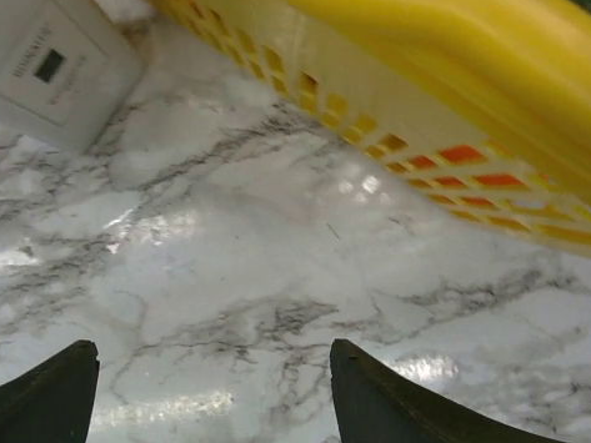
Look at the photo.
- what's the forward distance to the white bottle at [16, 53] from the fingertips along the gripper's axis
A rough figure will do.
- 0.12 m
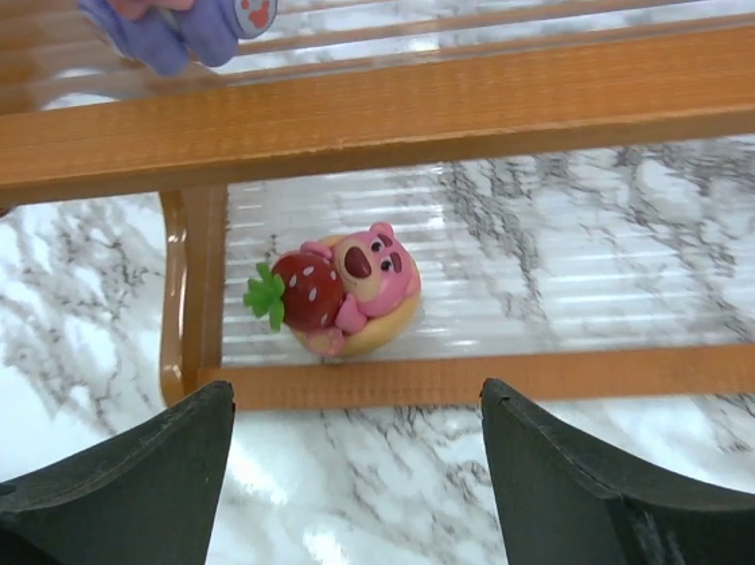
- what's the forward distance to the bear at [350, 285] from the fingertips along the gripper's axis
A rough figure will do.
- 0.07 m
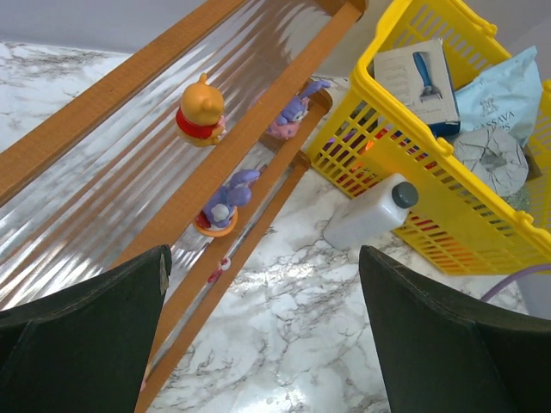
- what's the forward distance to the orange bear at [200, 111] from the fingertips along the gripper's axis
A rough figure will do.
- 0.09 m
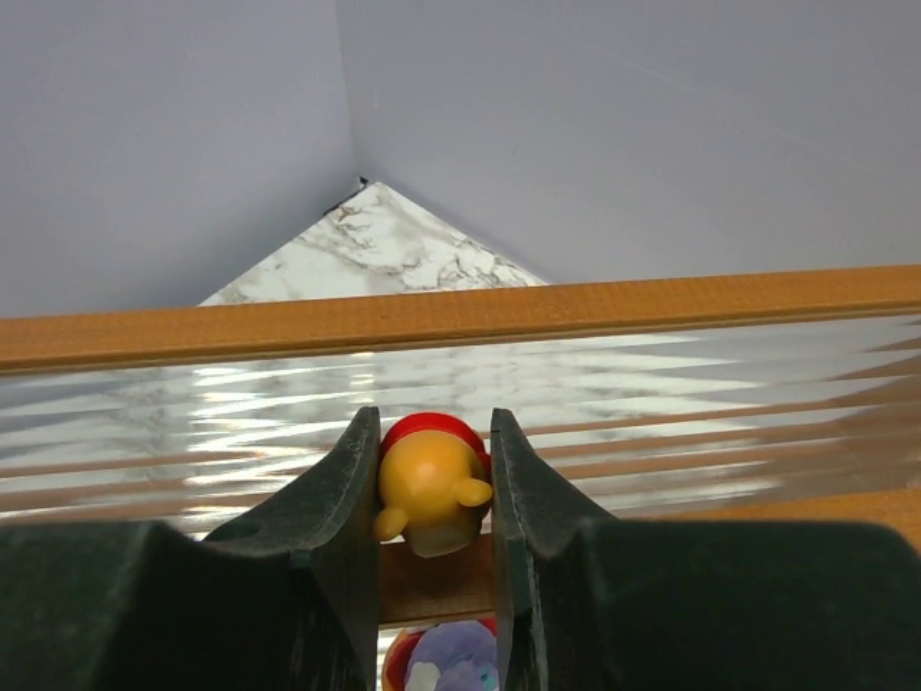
- what's the forward distance to the top tier at [603, 380] from the fingertips along the gripper's axis
A rough figure will do.
- 0.03 m
